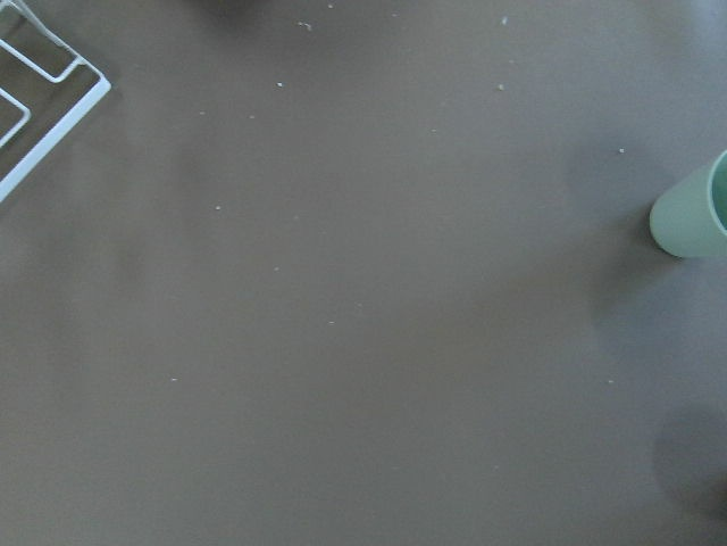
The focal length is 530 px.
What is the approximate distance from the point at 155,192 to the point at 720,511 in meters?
0.476

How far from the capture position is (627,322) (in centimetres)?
40.3

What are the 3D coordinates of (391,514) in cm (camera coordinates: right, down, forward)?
(1.9, 16.3, 36.2)

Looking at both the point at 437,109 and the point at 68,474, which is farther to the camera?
the point at 437,109

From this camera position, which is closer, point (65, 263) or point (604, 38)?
point (65, 263)

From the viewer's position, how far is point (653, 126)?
42.5cm

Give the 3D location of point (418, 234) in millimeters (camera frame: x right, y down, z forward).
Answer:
(40, -30, 388)

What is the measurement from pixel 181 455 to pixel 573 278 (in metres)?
0.307

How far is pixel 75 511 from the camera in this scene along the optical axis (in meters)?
0.336

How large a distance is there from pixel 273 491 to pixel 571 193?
308mm

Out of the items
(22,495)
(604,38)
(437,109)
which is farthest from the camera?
(604,38)

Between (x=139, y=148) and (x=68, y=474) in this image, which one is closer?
(x=68, y=474)

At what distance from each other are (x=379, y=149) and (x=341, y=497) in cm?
24.8

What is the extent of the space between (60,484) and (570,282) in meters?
0.378

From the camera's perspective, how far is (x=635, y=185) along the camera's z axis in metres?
0.417

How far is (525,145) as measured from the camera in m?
0.407

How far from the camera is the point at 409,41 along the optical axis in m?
0.404

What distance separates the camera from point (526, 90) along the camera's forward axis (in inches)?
16.25

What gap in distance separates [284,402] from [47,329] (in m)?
0.163

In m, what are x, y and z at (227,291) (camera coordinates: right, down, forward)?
(-0.094, 0.011, 0.364)

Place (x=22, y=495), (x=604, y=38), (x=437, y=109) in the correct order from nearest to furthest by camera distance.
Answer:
(x=22, y=495) < (x=437, y=109) < (x=604, y=38)

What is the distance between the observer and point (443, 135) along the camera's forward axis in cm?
39.9

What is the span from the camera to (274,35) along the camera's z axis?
390mm
